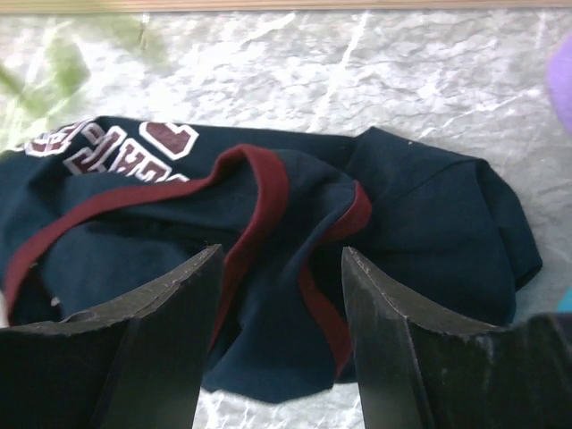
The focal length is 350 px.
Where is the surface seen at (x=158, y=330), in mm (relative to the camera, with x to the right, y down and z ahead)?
(-32, 28, 82)

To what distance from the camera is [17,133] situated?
0.352m

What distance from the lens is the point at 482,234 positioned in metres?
0.196

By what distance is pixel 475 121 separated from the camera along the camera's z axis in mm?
255

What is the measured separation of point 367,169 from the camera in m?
0.234

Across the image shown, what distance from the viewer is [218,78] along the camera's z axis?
0.994 ft

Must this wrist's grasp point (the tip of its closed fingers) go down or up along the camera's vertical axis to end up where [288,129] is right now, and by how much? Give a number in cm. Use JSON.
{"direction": "up", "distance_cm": 8.6}

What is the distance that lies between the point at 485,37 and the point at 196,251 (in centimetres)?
25.6

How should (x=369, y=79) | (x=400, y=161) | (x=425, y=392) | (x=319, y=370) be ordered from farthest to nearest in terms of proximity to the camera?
(x=369, y=79), (x=400, y=161), (x=319, y=370), (x=425, y=392)

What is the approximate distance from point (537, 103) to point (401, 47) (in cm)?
10.5

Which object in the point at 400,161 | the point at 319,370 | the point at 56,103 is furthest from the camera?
the point at 56,103

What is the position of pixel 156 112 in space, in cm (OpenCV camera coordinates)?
(-12.3, -9.1, 31.6)

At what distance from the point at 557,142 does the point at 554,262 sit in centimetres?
8.3

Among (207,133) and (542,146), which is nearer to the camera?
(542,146)

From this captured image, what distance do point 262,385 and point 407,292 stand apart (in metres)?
0.098

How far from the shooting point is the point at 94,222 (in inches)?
9.49

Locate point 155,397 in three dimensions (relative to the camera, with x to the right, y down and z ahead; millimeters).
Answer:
(-32, 43, 81)

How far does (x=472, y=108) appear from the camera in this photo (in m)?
0.255

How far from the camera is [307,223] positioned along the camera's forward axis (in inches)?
7.17

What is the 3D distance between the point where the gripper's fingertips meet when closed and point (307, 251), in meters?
0.025

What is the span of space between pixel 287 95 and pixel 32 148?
0.728 ft

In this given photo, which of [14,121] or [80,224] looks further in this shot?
[14,121]

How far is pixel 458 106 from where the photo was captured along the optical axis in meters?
0.258

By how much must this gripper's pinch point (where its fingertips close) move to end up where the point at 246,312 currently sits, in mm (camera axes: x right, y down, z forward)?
(-17, 30, 21)

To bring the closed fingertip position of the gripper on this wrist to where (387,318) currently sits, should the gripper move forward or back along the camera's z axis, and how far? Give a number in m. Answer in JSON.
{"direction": "back", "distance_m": 0.071}

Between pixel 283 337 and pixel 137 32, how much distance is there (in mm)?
311

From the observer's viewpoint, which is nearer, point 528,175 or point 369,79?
point 528,175
